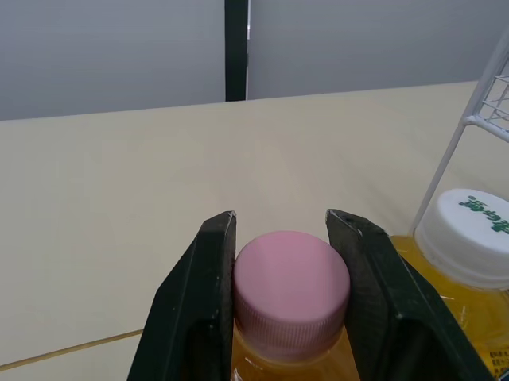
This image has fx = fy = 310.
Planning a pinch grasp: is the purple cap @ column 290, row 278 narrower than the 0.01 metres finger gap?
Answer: No
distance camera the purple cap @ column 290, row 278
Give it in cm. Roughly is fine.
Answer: 8
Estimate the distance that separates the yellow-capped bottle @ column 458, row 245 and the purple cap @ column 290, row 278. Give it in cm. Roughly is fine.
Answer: 5
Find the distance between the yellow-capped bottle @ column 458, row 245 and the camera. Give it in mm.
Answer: 81
